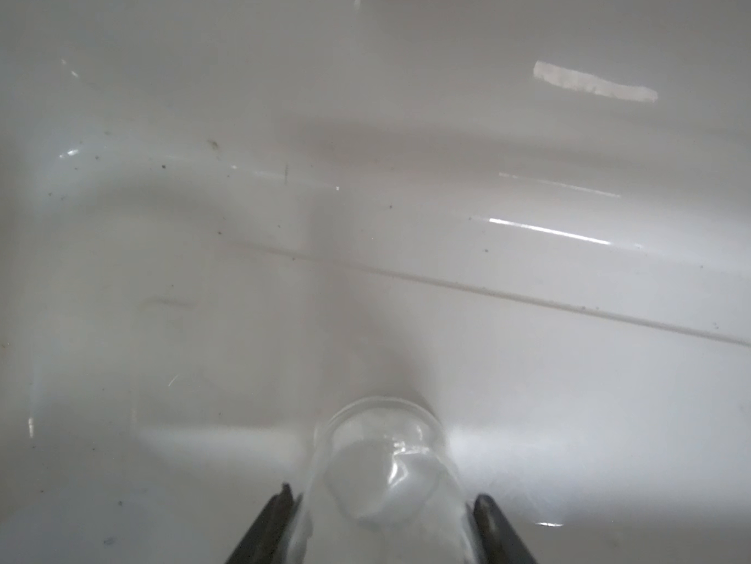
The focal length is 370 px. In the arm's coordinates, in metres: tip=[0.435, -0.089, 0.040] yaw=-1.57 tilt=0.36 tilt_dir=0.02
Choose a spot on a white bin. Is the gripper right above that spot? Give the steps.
White bin: pixel (601, 330)
Going straight down, the gripper lands at: (380, 464)
Error right in the picture ~ 0.067 m
Error up in the picture ~ 0.042 m
Picture right, in the arm's axes = (cos(yaw), sin(yaw)) = (cos(-1.57), sin(-1.57)) = (0.001, -1.000)
Picture up, in the arm's axes = (-sin(yaw), cos(yaw)) = (1.000, 0.001)
Move = error right * picture right + error up * picture up = 0.067 * (0.001, -1.000) + 0.042 * (1.000, 0.001) = (0.042, -0.067) m
New position = tip + move = (0.435, -0.089) + (0.042, -0.067) = (0.477, -0.156) m
Distance to move = sqrt(0.042**2 + (-0.067)**2) = 0.079 m
Lined up (within 0.02 m)? 0.079 >= 0.02, so no
